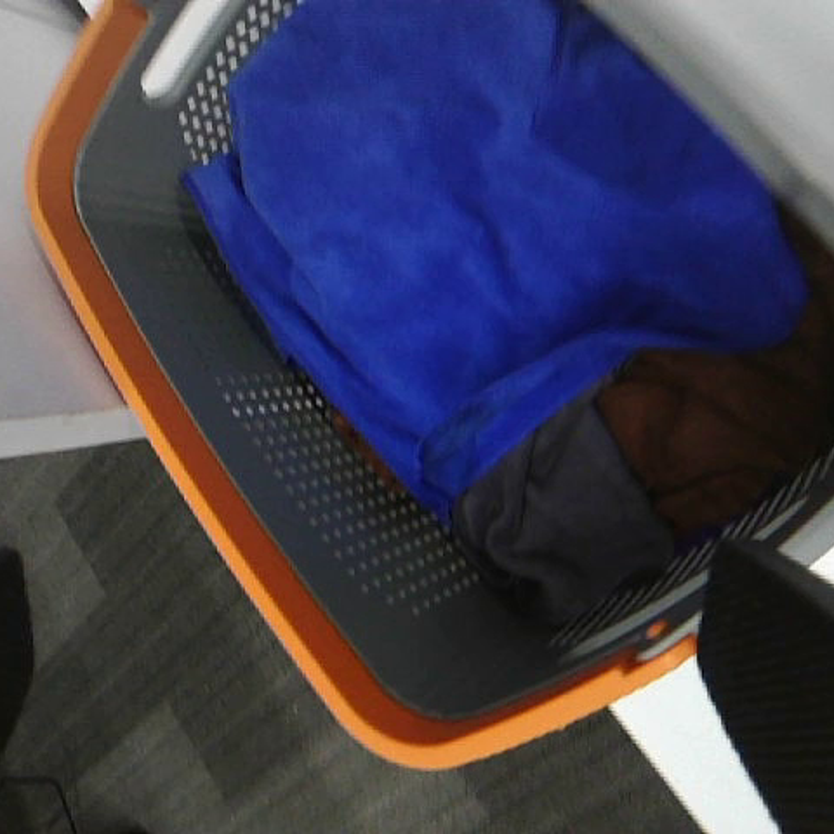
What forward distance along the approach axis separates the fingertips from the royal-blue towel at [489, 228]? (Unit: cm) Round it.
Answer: 30 centimeters
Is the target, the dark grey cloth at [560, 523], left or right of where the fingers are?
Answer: Right
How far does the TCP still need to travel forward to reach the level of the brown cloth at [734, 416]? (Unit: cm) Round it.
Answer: 24 centimeters
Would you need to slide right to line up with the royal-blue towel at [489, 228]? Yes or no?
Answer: Yes
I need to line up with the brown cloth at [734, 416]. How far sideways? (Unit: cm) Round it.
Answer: Right by 17 centimeters
